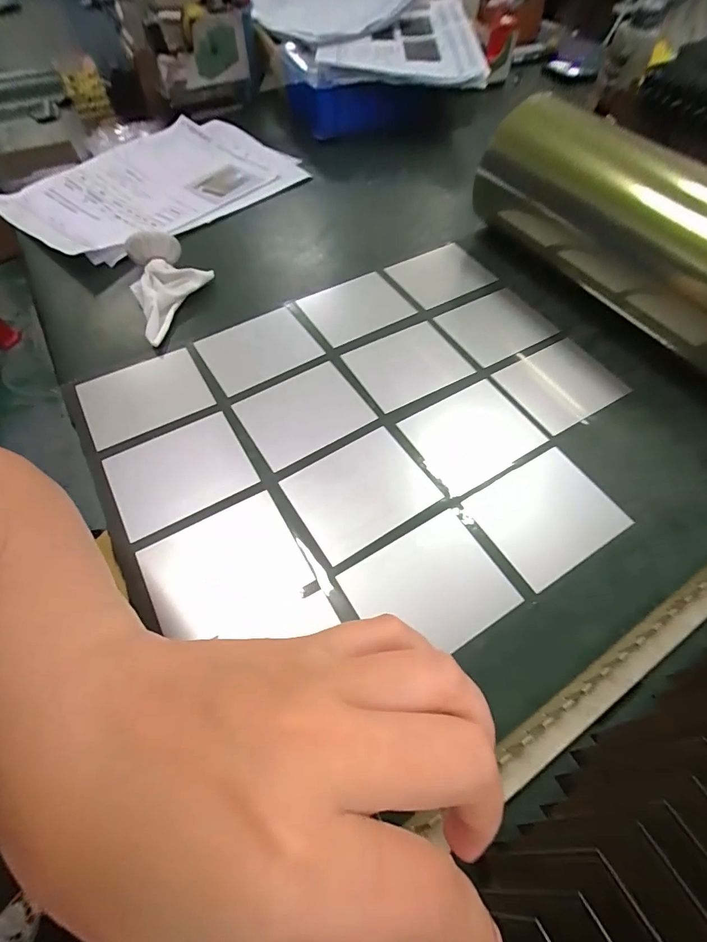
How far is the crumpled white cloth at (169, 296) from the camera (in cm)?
41.4
